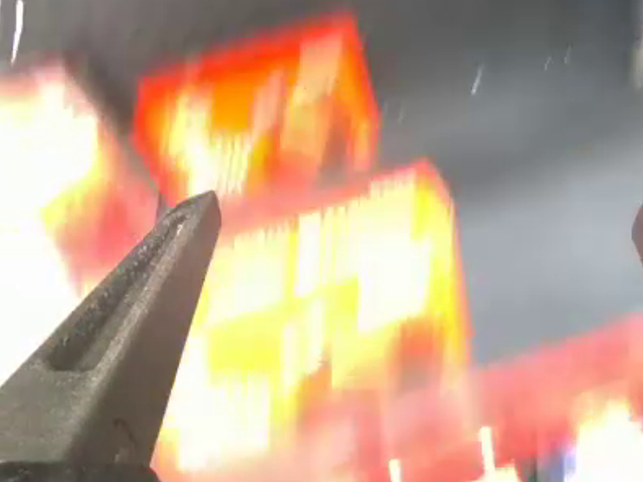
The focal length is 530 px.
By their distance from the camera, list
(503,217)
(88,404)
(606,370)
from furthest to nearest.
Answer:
(503,217), (606,370), (88,404)

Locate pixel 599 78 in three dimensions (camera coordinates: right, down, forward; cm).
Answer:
(24.1, -14.0, 43.5)

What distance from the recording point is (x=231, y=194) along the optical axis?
0.423 m

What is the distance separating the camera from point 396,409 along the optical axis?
0.267 metres

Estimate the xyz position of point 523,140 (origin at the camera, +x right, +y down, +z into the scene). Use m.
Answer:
(0.158, -0.079, 0.402)

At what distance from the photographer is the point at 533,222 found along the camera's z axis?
33.2cm

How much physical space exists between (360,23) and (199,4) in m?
0.126

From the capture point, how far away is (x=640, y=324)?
0.864 ft

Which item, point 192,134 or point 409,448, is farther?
point 192,134

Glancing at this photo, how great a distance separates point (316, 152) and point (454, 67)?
157mm

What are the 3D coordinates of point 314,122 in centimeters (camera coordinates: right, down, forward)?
(-0.4, -9.7, 44.2)

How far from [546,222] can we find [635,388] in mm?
118

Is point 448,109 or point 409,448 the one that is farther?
point 448,109

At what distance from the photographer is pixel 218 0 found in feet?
1.346

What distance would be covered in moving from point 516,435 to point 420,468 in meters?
0.050

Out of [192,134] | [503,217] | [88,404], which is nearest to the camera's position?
[88,404]

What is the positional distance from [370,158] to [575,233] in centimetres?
17.5

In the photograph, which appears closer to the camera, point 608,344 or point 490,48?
point 608,344

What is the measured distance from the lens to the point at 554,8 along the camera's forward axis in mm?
463

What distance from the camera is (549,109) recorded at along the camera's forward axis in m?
0.422

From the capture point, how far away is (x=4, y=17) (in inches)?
16.81

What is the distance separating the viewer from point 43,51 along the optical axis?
1.453ft

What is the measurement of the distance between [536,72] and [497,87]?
4.0 cm
